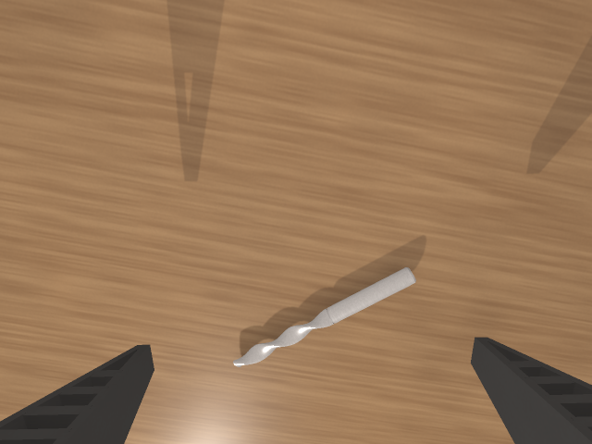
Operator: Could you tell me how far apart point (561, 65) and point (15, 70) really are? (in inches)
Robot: 6.8 inches
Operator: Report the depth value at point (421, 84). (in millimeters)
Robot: 111 millimeters
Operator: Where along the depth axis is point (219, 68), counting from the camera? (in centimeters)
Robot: 10.9 centimeters
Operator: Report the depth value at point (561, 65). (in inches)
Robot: 4.3 inches
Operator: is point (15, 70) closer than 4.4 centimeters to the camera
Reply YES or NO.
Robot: NO
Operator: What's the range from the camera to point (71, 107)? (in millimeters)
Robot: 112 millimeters
